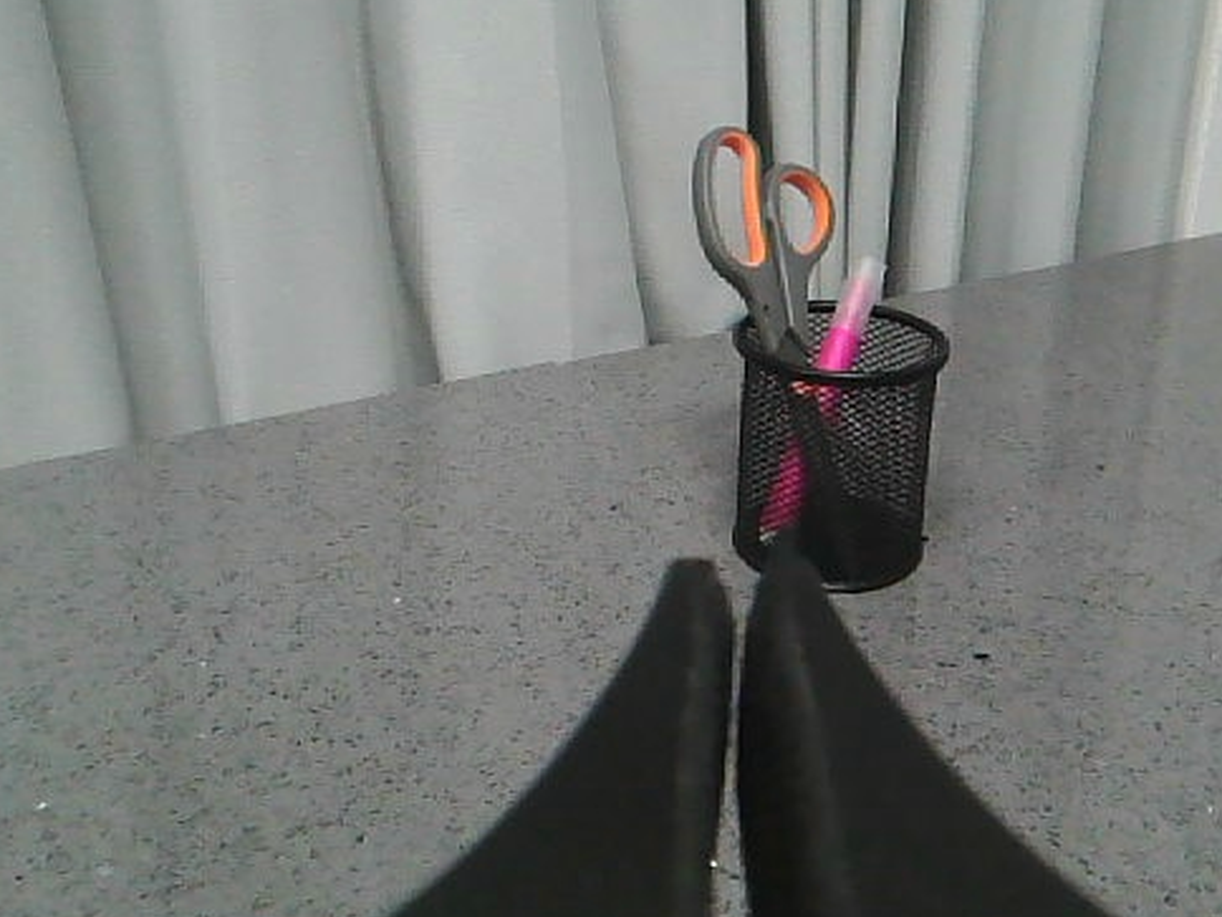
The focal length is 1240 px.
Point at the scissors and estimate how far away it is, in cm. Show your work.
Position in the image: (771, 279)
Edge pixels: (700, 234), (819, 255)
Size in the image = sqrt((819 - 700)^2 + (255 - 234)^2) = 121 px
Physical size ≈ 5.3 cm
Depth = focal length * physical size / size in the image = 1240 * 5.3 / 121 = 54.3 cm
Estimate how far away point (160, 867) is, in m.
0.357
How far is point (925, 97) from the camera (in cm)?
85.0
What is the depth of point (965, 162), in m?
0.873
